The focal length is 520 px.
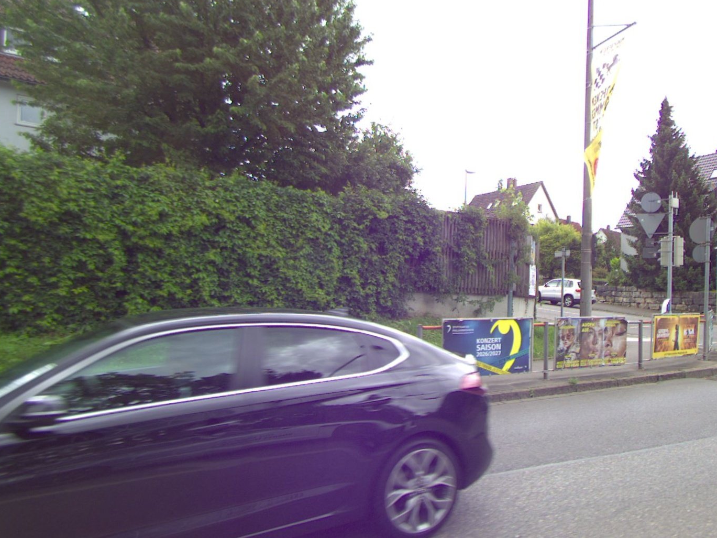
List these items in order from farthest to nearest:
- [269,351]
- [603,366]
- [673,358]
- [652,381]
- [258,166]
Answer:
[258,166], [673,358], [603,366], [652,381], [269,351]

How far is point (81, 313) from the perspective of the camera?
9.44 meters

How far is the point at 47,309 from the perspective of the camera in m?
9.10

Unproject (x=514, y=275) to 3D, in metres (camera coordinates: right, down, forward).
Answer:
(4.36, 0.17, 14.08)

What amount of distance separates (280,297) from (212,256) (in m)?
1.56

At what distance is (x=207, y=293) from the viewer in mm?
10152

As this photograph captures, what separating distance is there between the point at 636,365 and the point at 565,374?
2.05 metres

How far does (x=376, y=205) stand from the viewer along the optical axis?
1200 centimetres

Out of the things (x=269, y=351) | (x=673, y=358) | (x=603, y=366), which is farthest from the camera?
(x=673, y=358)

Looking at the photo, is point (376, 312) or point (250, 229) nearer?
point (250, 229)

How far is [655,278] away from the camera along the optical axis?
28.6 meters

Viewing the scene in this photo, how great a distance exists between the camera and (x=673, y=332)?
10.4 meters

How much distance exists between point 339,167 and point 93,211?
684 cm

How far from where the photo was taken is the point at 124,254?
32.5ft

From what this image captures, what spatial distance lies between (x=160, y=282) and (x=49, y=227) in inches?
72.6

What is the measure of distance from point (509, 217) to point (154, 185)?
8847mm

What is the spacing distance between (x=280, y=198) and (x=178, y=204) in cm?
198

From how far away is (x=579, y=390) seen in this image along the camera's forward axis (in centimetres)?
801

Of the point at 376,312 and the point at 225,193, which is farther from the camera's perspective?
the point at 376,312

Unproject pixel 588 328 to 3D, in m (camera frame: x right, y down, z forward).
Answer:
(4.29, 1.06, 9.16)

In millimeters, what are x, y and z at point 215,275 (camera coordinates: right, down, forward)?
(-2763, 129, 10455)

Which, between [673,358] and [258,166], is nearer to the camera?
[673,358]

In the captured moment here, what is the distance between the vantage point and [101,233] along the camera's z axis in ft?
30.9
